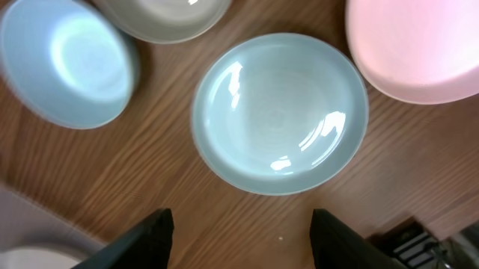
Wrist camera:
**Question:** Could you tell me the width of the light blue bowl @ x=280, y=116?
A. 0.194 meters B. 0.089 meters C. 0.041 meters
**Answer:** A

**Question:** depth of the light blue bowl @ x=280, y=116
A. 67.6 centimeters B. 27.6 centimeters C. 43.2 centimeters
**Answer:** B

